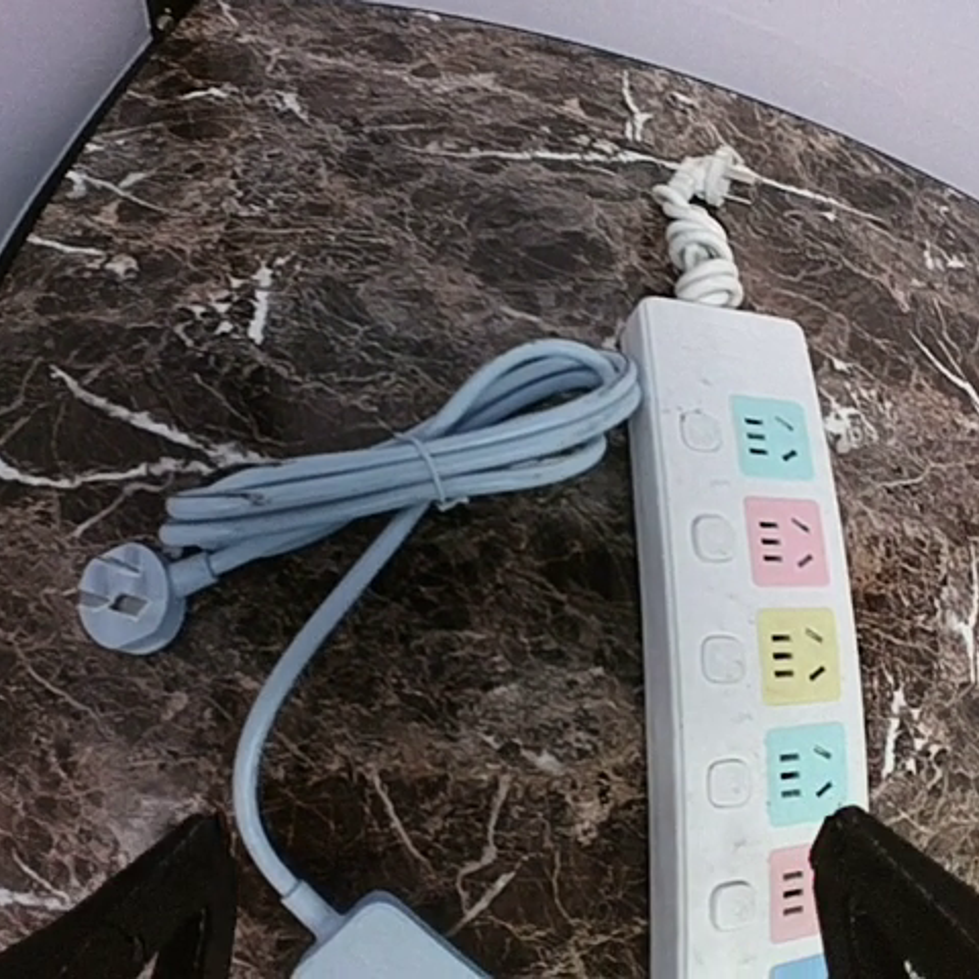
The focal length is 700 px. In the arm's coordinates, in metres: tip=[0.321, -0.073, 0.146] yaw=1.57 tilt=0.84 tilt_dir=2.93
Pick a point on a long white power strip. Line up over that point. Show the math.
Long white power strip: at (749, 633)
Going straight down, the gripper lands at: (437, 810)
Error right in the picture ≈ 0.101 m
Error up in the picture ≈ 0.056 m
Picture right, in the arm's axes = (cos(yaw), sin(yaw)) = (cos(1.57), sin(1.57)) = (0.001, 1.000)
Picture up, in the arm's axes = (-sin(yaw), cos(yaw)) = (-1.000, 0.001)
Move = error right × picture right + error up × picture up = 0.101 × (0.001, 1.000) + 0.056 × (-1.000, 0.001) = (-0.056, 0.101) m
New position = tip + move = (0.321, -0.073) + (-0.056, 0.101) = (0.265, 0.028) m
Distance to move = √((-0.056)² + 0.101²) = 0.115 m
Lined up before the move (within 0.02 m)? 0.115 ≥ 0.02, so no
